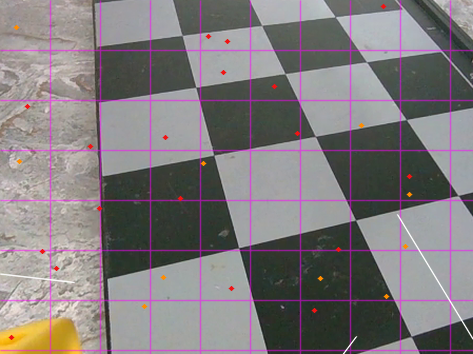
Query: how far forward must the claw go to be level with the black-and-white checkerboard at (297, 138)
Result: 8.2 centimetres
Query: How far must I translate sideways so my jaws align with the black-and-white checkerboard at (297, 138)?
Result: right by 0.7 centimetres
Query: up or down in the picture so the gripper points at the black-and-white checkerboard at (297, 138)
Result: up
